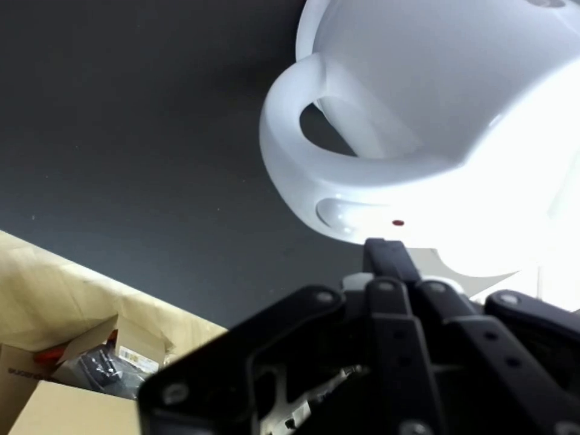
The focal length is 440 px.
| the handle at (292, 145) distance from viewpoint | 19.6 centimetres |
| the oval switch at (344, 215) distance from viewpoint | 18.0 centimetres |
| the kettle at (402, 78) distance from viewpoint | 20.0 centimetres |
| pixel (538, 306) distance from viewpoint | 11.6 centimetres |
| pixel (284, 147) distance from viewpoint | 19.6 centimetres |
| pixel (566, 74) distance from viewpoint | 15.3 centimetres |
